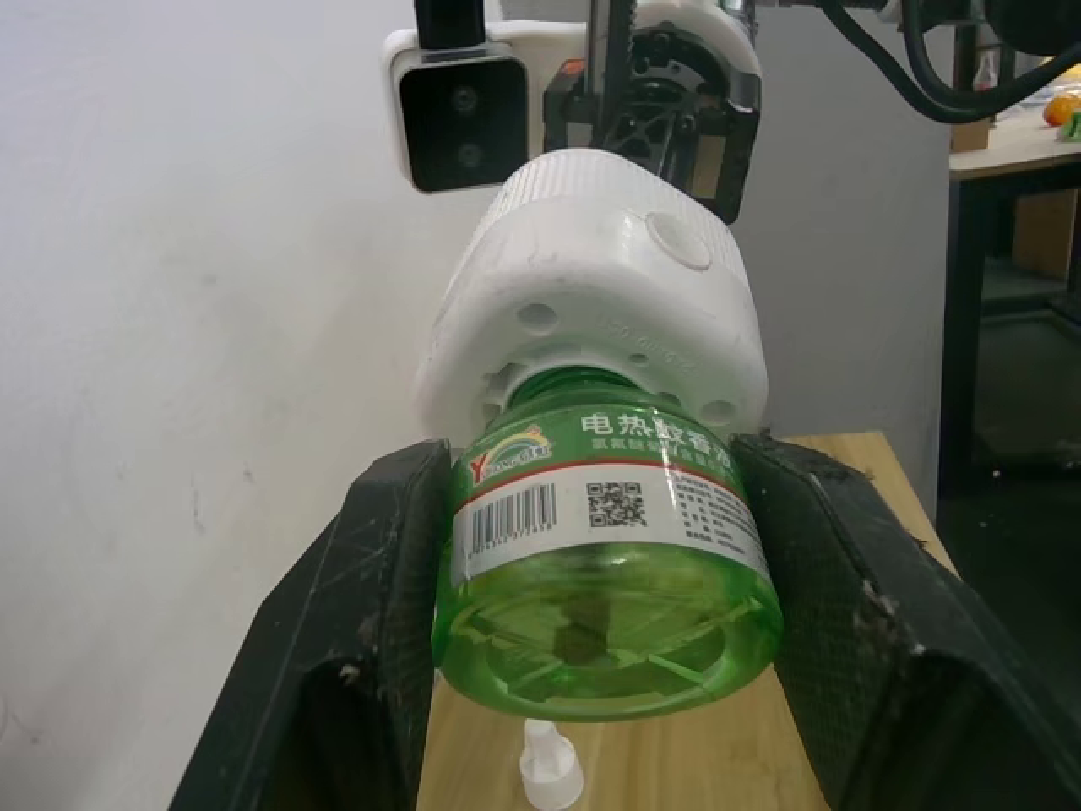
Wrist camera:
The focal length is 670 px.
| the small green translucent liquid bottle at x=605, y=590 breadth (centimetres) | 4 |
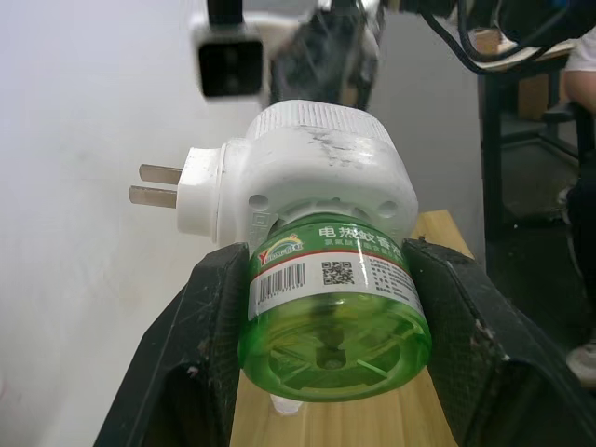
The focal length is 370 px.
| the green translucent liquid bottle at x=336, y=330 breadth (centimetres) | 4 |
